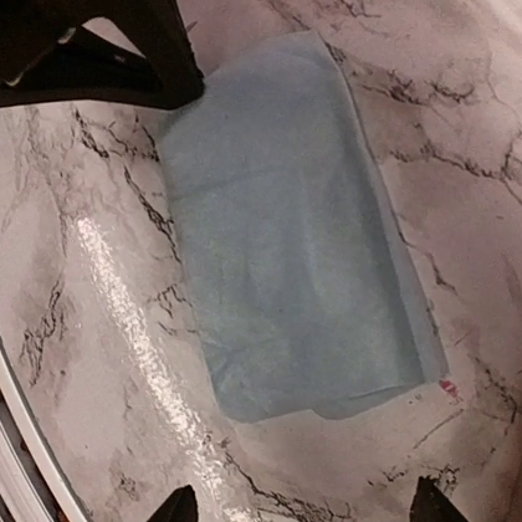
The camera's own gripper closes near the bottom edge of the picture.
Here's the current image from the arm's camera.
> Based on the wrist camera, what up or down move of the end effector aligns it with the light blue cloth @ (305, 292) in cm? Answer in JSON. Count up as positive.
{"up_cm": 2.3}
> Tell me whether the jaws would still fall short of the light blue cloth once pushed 10 centimetres along their axis. Answer in JSON.
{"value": false}
